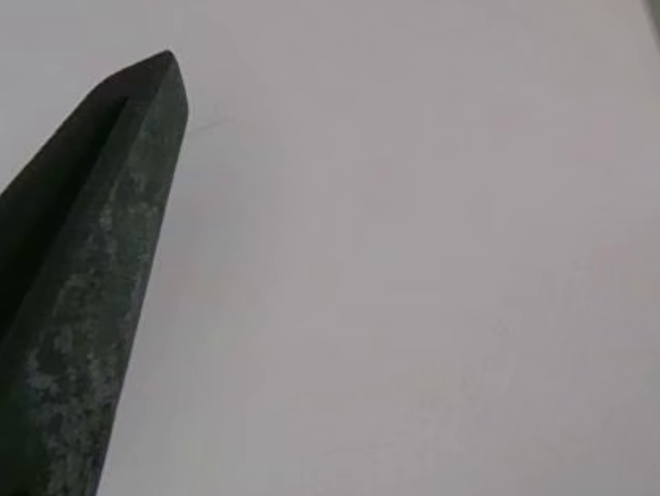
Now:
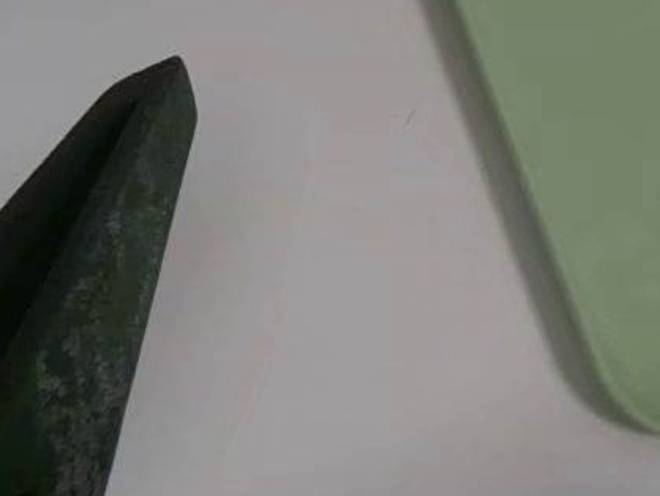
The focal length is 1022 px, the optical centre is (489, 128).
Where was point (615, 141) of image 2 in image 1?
out of view
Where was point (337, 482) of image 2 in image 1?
[516, 278]
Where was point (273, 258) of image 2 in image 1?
[462, 72]
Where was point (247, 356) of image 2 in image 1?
[436, 158]
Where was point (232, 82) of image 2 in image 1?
out of view
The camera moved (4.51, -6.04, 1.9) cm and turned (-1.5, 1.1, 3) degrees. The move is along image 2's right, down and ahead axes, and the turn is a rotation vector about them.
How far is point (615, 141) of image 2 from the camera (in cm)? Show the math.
Same point in image 1: out of view, so can't triangulate
Estimated depth ≈ 30.9 cm
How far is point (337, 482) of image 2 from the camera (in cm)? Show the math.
Same point in image 1: (516, 278)
Lens distortion: small
Corrected for the turn = (516, 278) rotated by (1.5, -1.1, -3) degrees = (503, 250)
Disparity in y = 250 − 482 = -232 px
Pixels from centre = 250 − 128 = 122 px
Depth = (focal length × move down − pixels from centre × move ahead) ÷ disparity = (1022 × (-6.04) − 122 × 1.9) ÷ (-232) = (-6172.88 − 231.8) ÷ (-232) = -6404.68 ÷ (-232) = 27.6 cm
